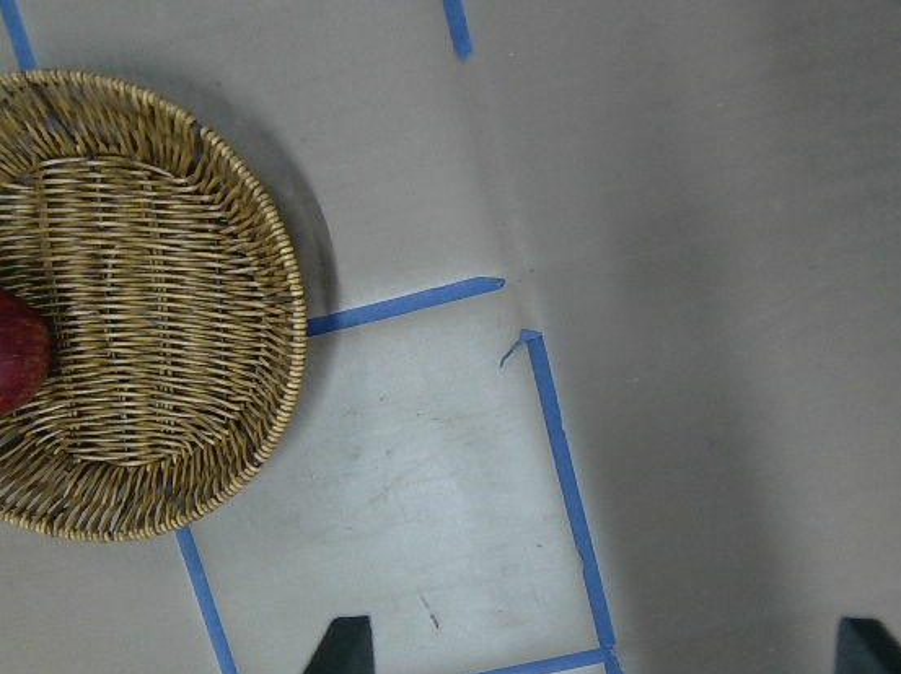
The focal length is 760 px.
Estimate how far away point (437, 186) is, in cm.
41.9
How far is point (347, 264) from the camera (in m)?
0.429
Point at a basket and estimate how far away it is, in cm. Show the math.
Position in the image: (142, 236)
Edges: (153, 93), (153, 534)
Apparent size = 534 - 93 = 441 px
Real size ≈ 23.2 cm
Depth = focal length × real size / apparent size = 760 × 23.2 / 441 = 40.0 cm
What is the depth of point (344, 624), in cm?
13.0
